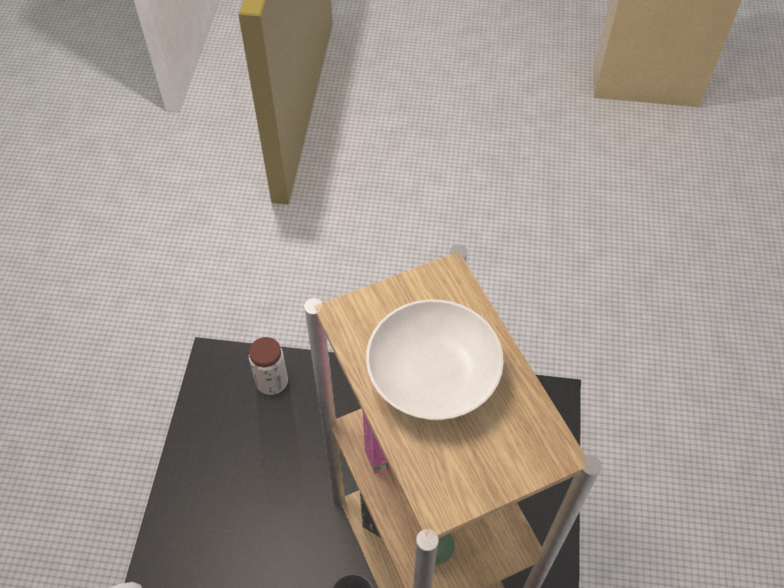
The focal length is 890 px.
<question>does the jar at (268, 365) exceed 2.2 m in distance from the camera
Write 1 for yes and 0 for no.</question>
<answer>0</answer>
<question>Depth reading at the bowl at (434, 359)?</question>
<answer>Around 0.99 m.</answer>
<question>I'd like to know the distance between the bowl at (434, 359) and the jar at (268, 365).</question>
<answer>Around 0.66 m.</answer>
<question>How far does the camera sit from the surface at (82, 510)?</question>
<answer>Around 2.34 m.</answer>
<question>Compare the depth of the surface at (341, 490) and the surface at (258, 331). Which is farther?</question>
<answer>The surface at (258, 331).</answer>
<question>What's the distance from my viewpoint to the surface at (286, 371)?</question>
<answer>Around 1.69 m.</answer>
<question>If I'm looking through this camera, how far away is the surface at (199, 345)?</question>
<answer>Around 1.75 m.</answer>
